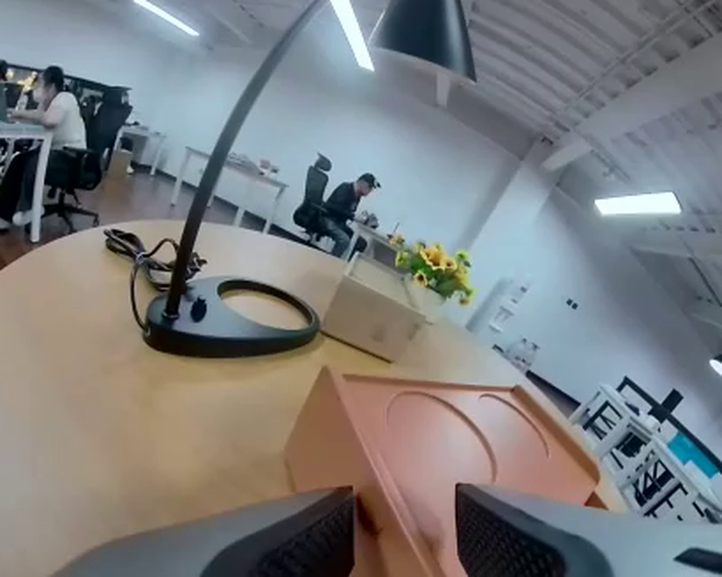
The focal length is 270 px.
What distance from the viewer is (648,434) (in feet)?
5.001

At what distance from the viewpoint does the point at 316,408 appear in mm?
157

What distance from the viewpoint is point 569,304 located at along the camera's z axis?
11.945ft

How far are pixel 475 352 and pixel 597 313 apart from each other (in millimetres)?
4721

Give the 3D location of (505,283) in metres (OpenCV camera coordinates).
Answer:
(2.129, -0.147, 3.624)

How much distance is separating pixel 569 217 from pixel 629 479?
3847mm

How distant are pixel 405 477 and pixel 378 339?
26.9 centimetres

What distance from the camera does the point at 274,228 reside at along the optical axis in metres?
4.369

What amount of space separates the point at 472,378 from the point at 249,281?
444 mm

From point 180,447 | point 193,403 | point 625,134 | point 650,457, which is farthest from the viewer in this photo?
point 625,134

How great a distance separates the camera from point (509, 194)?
3.537m

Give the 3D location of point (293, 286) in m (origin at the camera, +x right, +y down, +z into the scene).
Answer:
(-0.121, -0.005, 0.490)

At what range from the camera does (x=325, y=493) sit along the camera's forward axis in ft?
0.296

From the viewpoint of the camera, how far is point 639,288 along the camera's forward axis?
10.837 feet

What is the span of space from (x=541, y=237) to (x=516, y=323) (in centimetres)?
146.4

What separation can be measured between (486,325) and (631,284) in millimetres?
3059

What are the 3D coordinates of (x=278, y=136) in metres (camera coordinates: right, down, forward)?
(-1.362, -2.441, 4.183)

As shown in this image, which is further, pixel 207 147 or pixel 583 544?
pixel 207 147

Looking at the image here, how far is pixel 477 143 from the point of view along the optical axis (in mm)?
3661

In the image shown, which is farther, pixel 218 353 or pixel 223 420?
pixel 218 353

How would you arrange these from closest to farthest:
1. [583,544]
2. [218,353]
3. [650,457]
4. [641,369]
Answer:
1. [583,544]
2. [218,353]
3. [650,457]
4. [641,369]

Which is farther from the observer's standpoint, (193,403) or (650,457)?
(650,457)

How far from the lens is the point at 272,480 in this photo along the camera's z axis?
152 millimetres
